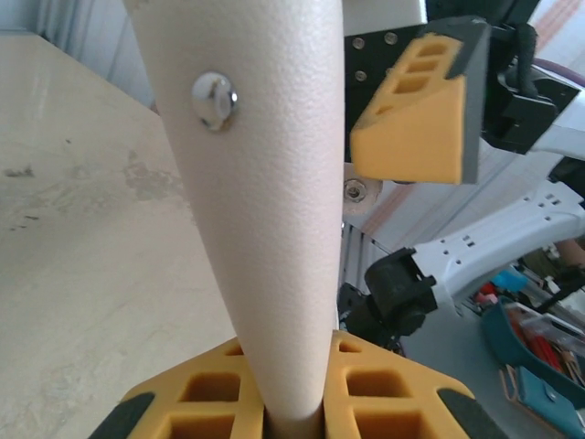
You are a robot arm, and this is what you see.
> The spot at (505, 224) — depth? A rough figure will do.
42 cm.
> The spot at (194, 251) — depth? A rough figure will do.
48 cm.
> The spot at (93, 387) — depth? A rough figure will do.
30 cm.
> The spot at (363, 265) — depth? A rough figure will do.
69 cm.
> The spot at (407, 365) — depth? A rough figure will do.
7 cm.
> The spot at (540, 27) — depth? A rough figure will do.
58 cm.
